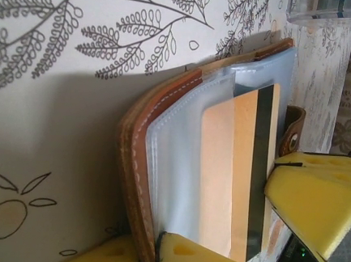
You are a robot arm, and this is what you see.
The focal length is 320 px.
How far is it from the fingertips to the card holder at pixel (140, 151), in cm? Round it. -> 4
